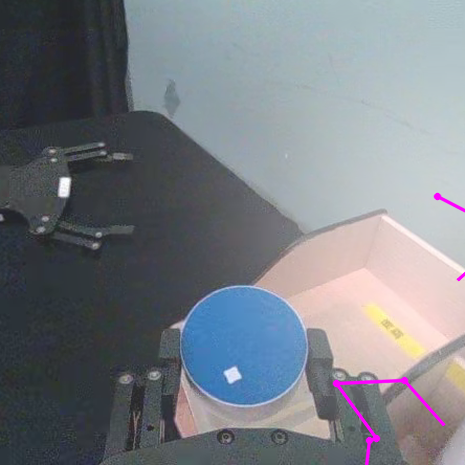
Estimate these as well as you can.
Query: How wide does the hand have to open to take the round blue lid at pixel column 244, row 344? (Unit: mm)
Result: ~46 millimetres.
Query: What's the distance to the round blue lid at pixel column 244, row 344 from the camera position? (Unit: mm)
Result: ~149 millimetres.
